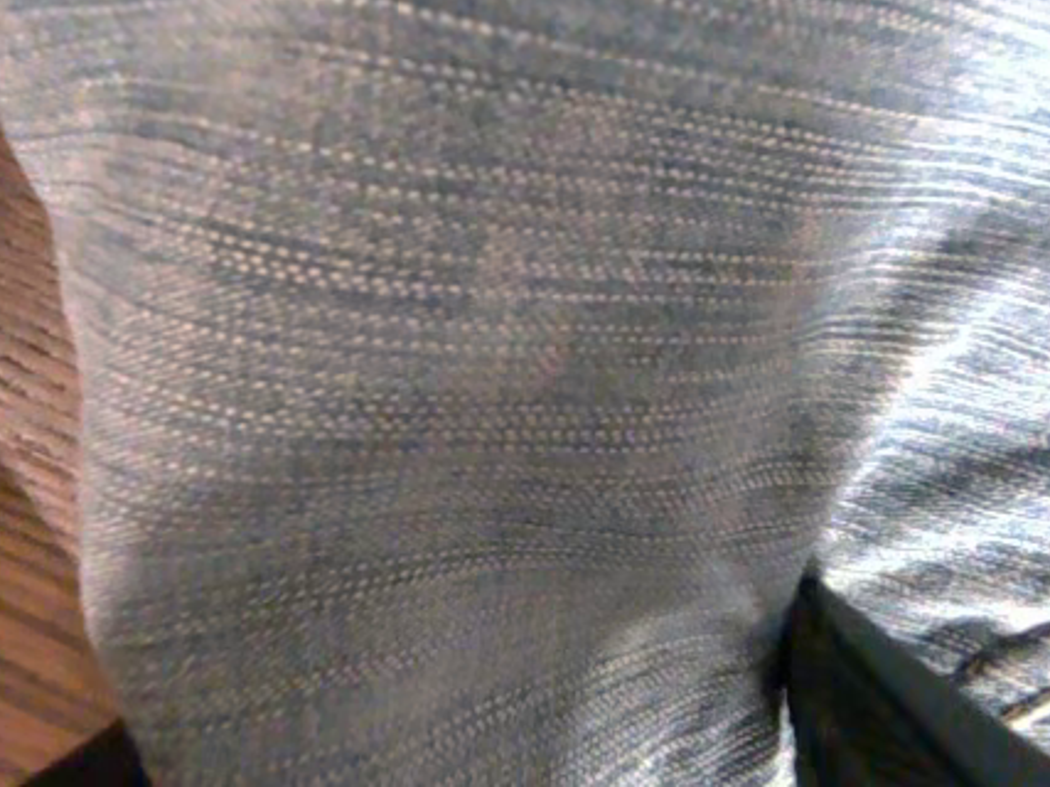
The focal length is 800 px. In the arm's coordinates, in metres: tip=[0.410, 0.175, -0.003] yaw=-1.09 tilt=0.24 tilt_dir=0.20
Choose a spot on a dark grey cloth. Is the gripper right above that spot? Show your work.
Dark grey cloth: pixel (672, 244)
Spot straight below the gripper: (550, 629)
Gap right in the image ≈ 0.011 m
Gap up in the image ≈ 0.046 m
Image right, in the arm's axes = (cos(yaw), sin(yaw)) = (cos(-1.09), sin(-1.09)) = (0.462, -0.887)
Image up, in the arm's axes = (-sin(yaw), cos(yaw)) = (0.887, 0.462)
Move = gap right * image right + gap up * image up = 0.011 * (0.462, -0.887) + 0.046 * (0.887, 0.462) = (0.046, 0.011) m
Target = tip + move = (0.410, 0.175) + (0.046, 0.011) = (0.456, 0.186) m
Length of the move = sqrt(0.046^2 + 0.011^2) = 0.047 m
Lined up (within 0.02 m)? 0.047 >= 0.02, so no
